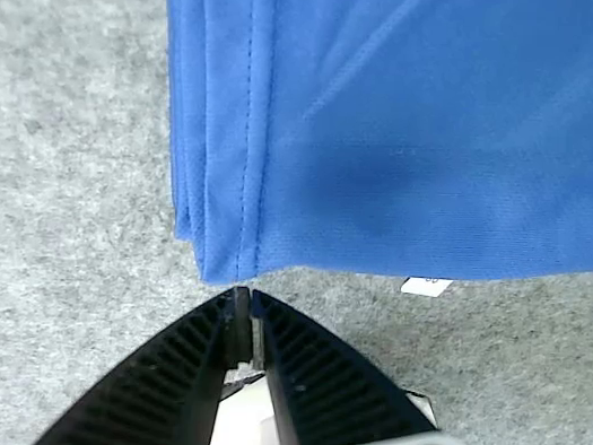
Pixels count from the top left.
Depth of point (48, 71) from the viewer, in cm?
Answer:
13.0 centimeters
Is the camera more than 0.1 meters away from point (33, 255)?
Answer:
yes
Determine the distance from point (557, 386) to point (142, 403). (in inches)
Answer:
7.2 inches
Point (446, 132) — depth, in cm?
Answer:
14.8 centimeters
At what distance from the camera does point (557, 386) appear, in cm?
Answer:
21.3 centimeters
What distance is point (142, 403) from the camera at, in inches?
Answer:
3.5 inches
